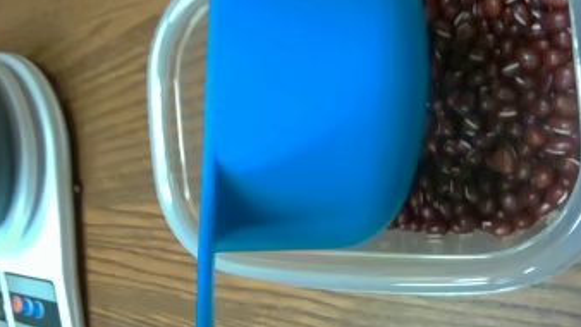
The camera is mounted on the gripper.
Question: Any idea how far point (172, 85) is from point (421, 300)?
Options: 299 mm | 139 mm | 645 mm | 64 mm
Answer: 139 mm

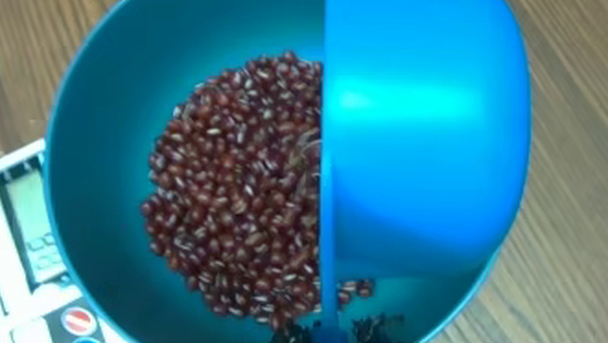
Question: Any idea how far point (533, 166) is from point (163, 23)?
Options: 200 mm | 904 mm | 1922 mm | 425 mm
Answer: 200 mm

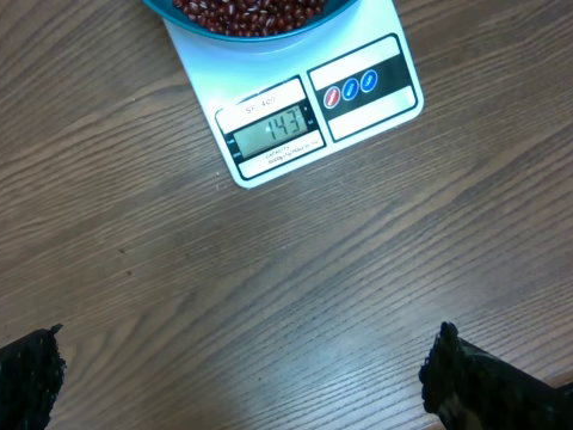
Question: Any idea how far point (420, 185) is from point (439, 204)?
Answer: 22 mm.

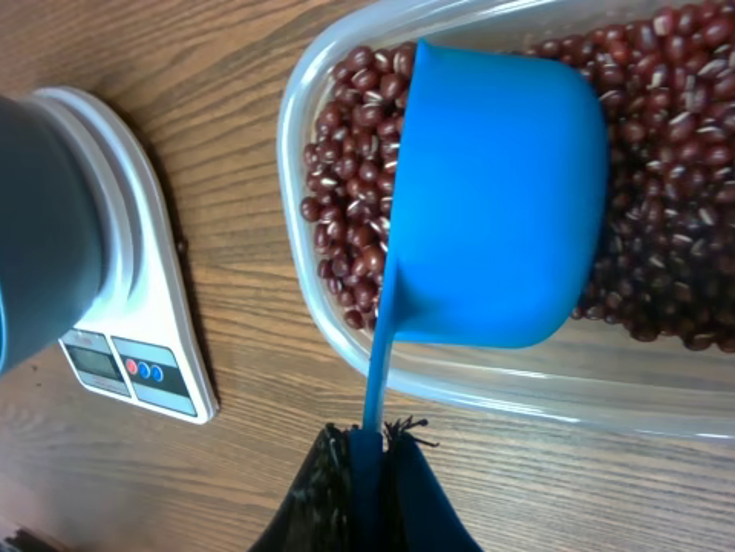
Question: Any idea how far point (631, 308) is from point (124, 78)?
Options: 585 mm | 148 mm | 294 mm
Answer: 294 mm

